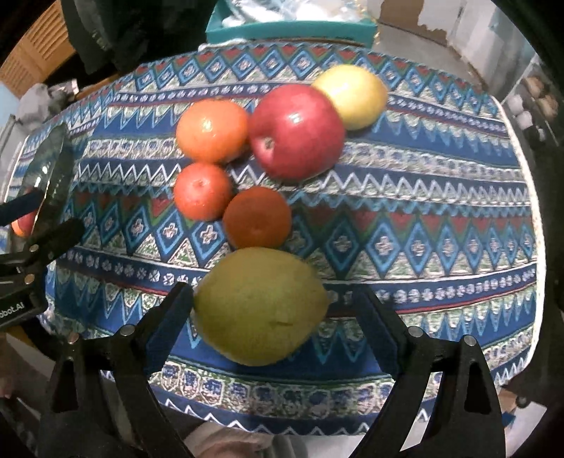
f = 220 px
**Question:** For the log: distance between the surface at [412, 331] and the green pear at [259, 305] (millimetres)? Roughly is fine.
**Answer:** 68 millimetres

**Question:** Camera distance of the green pear at [259, 305] (millimetres)? Roughly is fine.
**Answer:** 93 millimetres

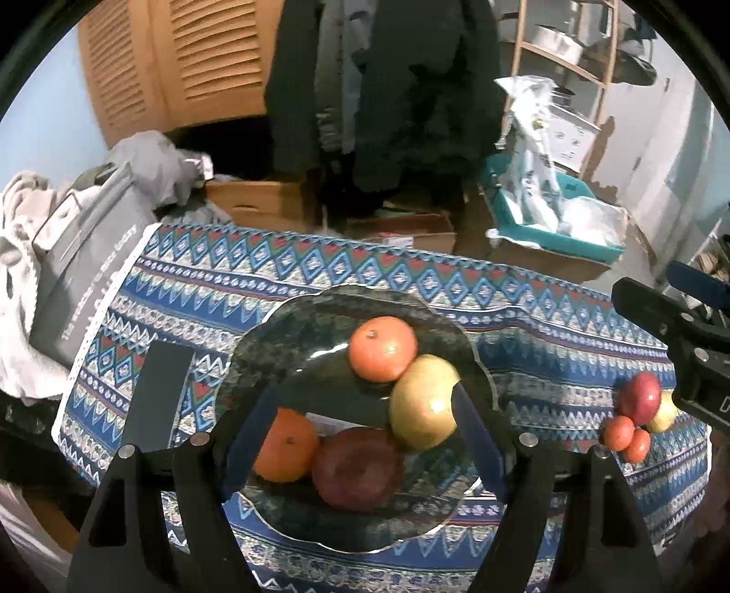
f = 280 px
**Question:** For the log: distance between the dark red apple at [356, 468] and the orange at [285, 445] (millimetres)? Roughly is fine.
**Answer:** 57 millimetres

**Question:** Camera distance of the surface at [522, 311] (millimetres)? Roughly is fine.
**Answer:** 287 millimetres

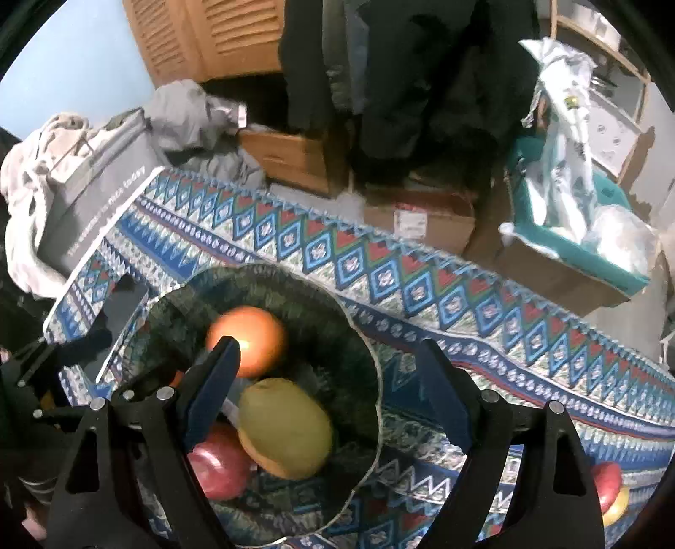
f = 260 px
**Question:** For the log: distance between the yellow-green fruit at [287, 427] and the surface at [257, 324] (millimetres)? Roughly is fine.
**Answer:** 76 millimetres

**Question:** Camera distance of the yellow-green fruit at [287, 427] (millimetres)? Roughly is fine.
**Answer:** 141 millimetres

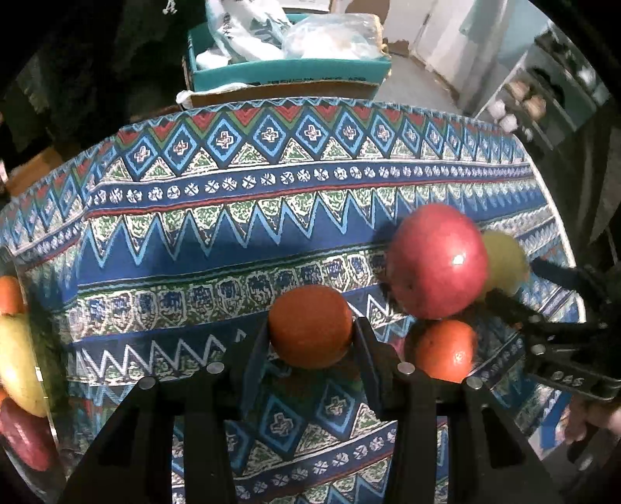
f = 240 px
**Question:** For the log: distance between the surface at [193, 80] and the orange at [311, 326] (millimetres)? Roughly is fine.
**Answer:** 356 millimetres

**Question:** Camera distance of the orange at [311, 326] (millimetres)? Roughly is fine.
**Answer:** 105 millimetres

